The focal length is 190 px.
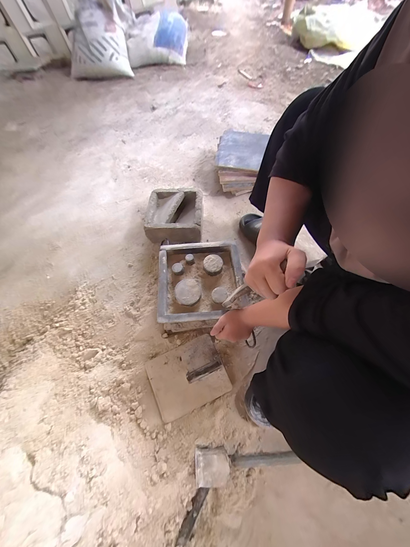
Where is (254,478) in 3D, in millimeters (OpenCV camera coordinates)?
(120, 496, 450)

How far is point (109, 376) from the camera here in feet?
1.696

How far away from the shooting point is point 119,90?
1.266 m

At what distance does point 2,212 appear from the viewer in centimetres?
79.1

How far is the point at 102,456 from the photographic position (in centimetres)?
42.0

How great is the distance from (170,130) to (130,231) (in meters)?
0.730

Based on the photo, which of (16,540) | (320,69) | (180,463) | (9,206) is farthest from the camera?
(320,69)

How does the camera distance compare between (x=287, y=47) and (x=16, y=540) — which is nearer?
(x=16, y=540)

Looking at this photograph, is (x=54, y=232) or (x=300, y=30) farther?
(x=300, y=30)

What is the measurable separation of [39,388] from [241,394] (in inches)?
20.46

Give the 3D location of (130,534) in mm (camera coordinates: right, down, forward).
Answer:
(-144, 507, 360)

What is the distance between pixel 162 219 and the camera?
66.9cm

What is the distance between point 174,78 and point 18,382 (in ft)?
6.537

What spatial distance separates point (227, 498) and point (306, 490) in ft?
0.616

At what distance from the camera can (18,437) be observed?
1.260 feet

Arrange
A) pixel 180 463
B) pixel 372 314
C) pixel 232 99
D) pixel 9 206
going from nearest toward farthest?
pixel 372 314
pixel 180 463
pixel 9 206
pixel 232 99

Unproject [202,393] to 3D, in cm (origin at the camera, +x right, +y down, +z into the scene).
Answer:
(-0.7, 33.6, 52.0)

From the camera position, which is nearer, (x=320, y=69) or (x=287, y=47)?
(x=320, y=69)

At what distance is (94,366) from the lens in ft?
1.743

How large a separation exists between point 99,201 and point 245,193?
62.7 cm

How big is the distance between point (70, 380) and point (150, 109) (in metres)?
1.467

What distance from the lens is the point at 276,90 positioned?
1.266 metres

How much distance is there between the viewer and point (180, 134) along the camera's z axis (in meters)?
1.045
